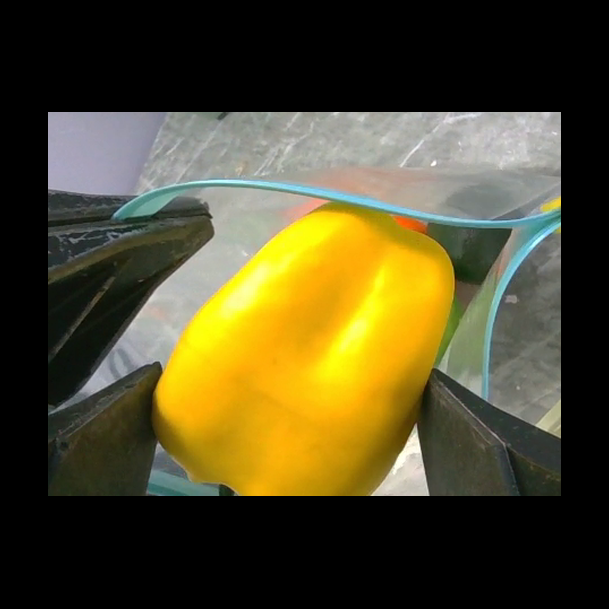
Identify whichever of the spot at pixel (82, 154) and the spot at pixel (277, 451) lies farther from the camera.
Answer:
the spot at pixel (82, 154)
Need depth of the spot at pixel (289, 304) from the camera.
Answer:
4.8 in
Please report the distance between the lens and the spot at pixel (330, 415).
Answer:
4.7 in
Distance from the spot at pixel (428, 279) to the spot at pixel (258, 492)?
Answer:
2.8 in
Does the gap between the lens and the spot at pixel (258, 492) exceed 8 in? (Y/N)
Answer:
N
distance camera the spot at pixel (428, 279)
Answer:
5.1 in
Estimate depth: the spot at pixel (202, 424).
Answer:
4.8 in
